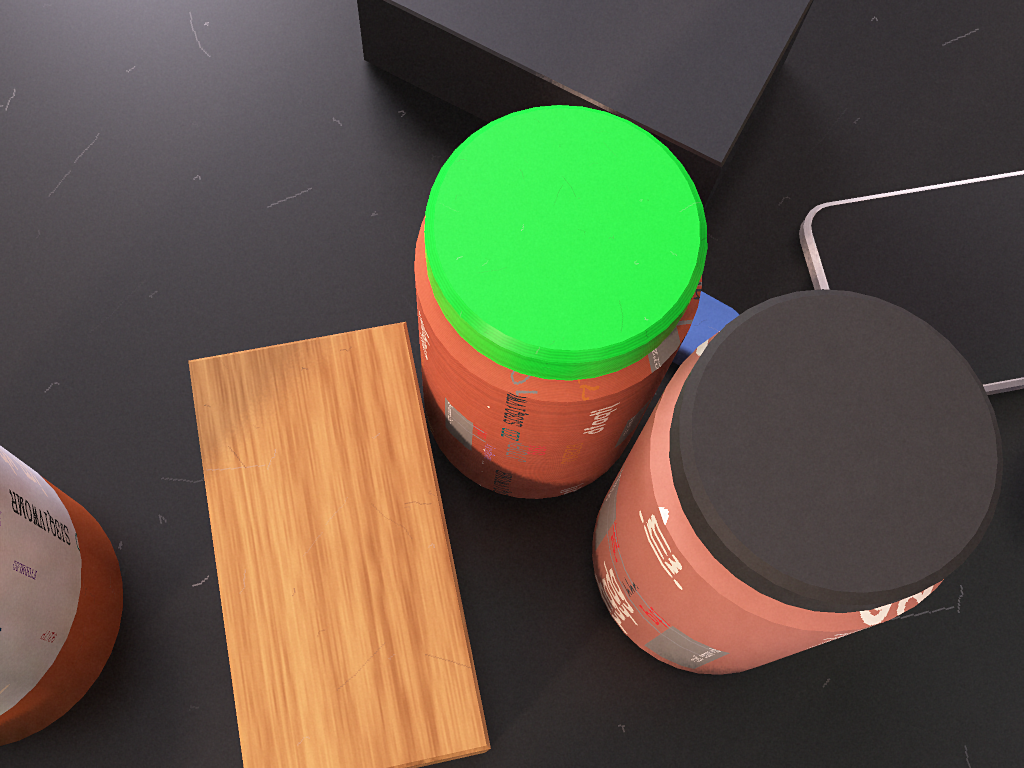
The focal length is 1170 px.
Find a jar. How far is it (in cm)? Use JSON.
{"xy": [553, 294], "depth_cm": 24.0}
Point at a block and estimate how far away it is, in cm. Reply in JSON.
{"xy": [334, 557], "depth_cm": 28.7}
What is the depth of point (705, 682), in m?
0.334
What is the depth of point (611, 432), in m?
0.292
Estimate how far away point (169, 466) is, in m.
0.346
